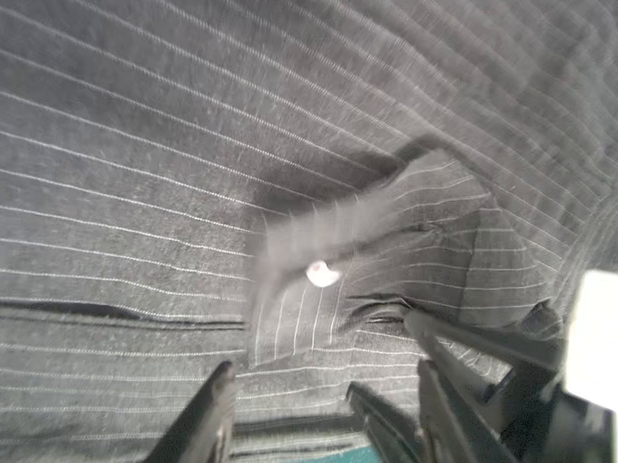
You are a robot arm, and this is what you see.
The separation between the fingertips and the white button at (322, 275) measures 3.6 in.
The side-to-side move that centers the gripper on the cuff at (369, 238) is 1.1 in right.
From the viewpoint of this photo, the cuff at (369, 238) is 7.7 in away.
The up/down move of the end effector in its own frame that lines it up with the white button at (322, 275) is 1.3 in down.
